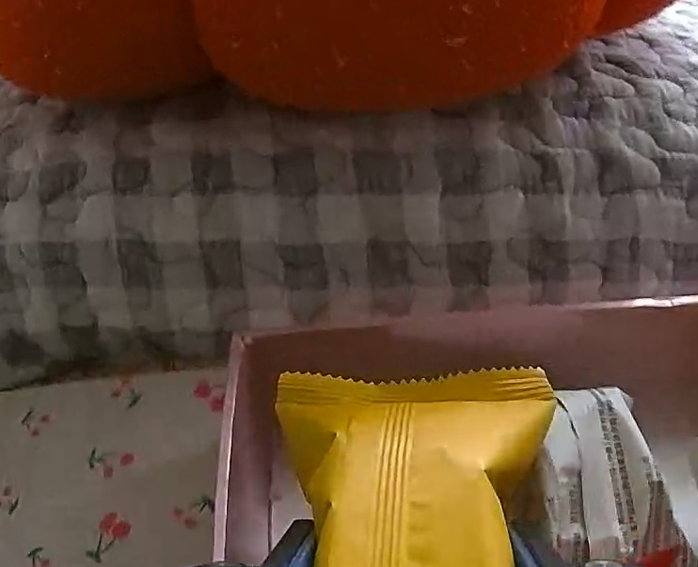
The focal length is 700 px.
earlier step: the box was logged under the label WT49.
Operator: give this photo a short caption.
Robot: a shiny wrapped packet at a pink box beside a cherry-print cloth.
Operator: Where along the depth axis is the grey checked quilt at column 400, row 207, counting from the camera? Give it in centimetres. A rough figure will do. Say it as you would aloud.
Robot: Twenty-six centimetres
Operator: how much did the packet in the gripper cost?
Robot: can't tell from the photo
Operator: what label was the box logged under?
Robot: it was logged under WT49.
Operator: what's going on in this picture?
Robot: a yellow sealed packet is held between dark gripper tips over a pink open box, with a grey checked quilted fabric and something orange and fuzzy behind it.
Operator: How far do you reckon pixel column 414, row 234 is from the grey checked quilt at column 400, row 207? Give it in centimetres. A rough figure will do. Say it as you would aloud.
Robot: One centimetre
